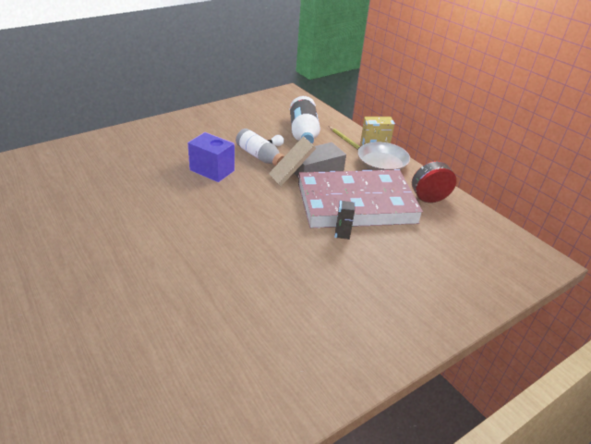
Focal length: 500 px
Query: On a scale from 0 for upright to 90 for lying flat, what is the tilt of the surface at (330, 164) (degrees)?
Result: 1
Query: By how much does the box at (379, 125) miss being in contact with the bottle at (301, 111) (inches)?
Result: 4.1
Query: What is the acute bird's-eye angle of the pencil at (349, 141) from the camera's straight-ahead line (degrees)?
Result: 36
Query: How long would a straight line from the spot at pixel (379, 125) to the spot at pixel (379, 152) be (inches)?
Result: 2.5
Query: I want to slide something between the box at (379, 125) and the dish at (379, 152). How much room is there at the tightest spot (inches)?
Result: 0.4
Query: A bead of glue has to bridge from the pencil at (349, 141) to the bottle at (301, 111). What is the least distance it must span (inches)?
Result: 1.5
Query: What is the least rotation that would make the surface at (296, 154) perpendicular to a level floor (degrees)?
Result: 48
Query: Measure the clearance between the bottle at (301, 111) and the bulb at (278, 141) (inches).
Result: 1.1
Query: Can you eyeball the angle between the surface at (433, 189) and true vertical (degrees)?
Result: 0
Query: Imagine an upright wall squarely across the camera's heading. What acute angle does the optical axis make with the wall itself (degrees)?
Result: 52
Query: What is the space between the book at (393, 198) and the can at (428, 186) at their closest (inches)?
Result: 0.3
